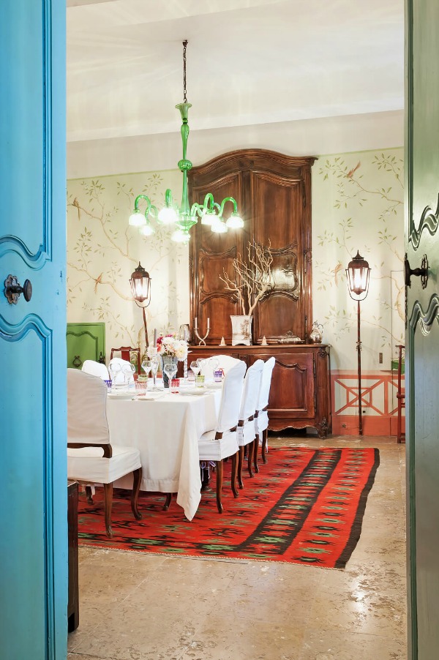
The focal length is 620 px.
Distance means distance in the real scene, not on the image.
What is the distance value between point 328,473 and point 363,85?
377 centimetres

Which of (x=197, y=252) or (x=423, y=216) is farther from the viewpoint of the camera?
(x=197, y=252)

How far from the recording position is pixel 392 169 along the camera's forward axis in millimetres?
6750

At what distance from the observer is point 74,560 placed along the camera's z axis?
2.37m

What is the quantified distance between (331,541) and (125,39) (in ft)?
13.7

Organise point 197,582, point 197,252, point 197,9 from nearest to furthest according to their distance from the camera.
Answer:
point 197,582, point 197,9, point 197,252

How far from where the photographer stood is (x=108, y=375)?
558 centimetres

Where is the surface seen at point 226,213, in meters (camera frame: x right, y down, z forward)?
(0.08, -1.37, 7.29)

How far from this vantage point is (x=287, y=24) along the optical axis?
15.7ft

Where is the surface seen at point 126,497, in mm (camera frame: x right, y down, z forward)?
(-652, 1174, 4328)

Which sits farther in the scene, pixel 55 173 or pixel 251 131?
pixel 251 131

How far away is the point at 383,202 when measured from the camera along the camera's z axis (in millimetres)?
6793

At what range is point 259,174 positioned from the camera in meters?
7.13

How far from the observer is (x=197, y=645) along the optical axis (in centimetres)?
226

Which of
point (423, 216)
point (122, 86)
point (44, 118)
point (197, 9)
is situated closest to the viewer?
point (423, 216)

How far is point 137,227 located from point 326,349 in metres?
2.72

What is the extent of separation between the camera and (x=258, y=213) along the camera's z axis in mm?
7129

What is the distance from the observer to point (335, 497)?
430 cm

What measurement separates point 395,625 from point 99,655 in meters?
1.12

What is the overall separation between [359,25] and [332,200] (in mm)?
2329

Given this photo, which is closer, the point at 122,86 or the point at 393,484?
the point at 393,484

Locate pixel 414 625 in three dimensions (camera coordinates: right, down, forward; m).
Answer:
(0.46, 0.70, 1.47)

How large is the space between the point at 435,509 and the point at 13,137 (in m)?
1.26
